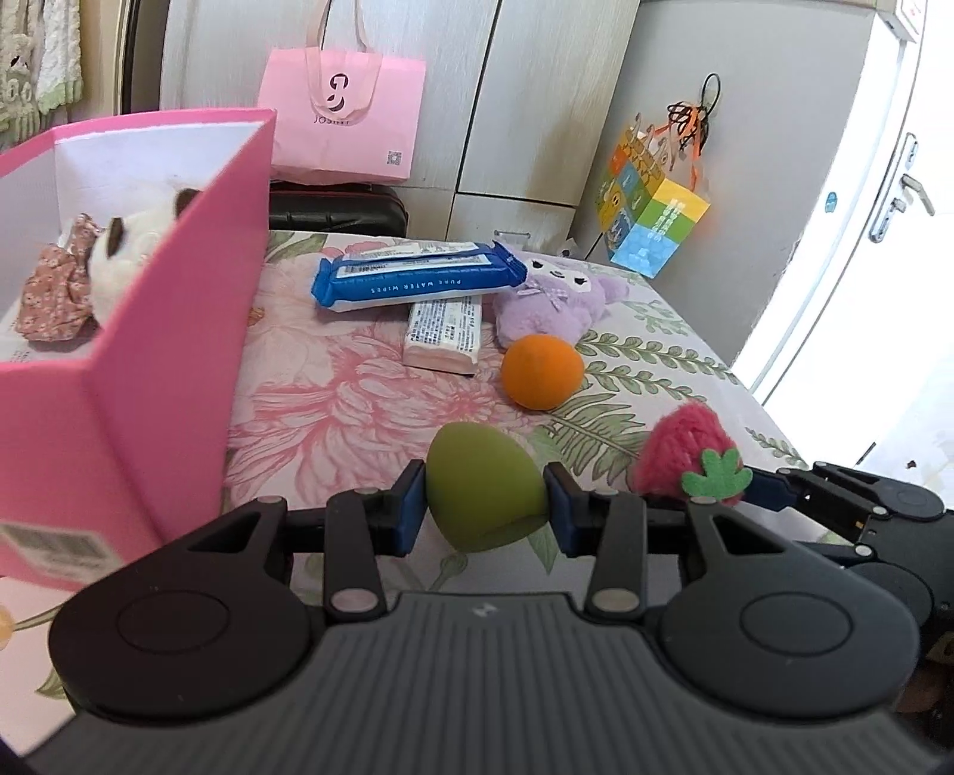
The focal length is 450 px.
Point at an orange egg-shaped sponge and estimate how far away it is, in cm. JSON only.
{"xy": [541, 371], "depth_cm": 22.3}
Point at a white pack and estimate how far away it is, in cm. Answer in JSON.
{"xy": [445, 330], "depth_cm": 23.9}
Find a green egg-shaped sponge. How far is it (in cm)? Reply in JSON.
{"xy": [483, 484], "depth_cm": 12.9}
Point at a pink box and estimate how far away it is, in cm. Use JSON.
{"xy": [172, 332], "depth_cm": 9.8}
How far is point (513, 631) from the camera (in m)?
0.055
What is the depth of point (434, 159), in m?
0.929
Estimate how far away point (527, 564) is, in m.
0.167
